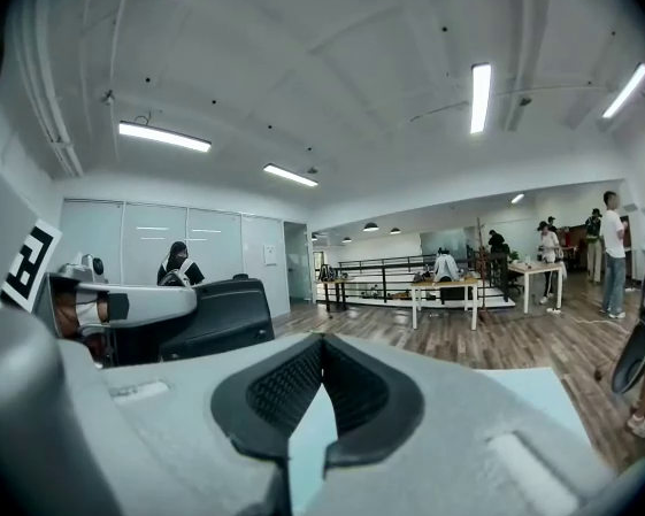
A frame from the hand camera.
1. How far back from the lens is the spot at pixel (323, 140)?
I'd estimate 301.1 cm.
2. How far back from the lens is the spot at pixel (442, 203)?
I'd estimate 292.1 cm.
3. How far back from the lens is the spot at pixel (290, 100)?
I'd estimate 198.4 cm.
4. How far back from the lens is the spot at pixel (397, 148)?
I'd estimate 324.3 cm.
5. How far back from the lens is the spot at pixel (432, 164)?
I'd estimate 292.6 cm.
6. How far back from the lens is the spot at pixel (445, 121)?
I'd estimate 220.0 cm.
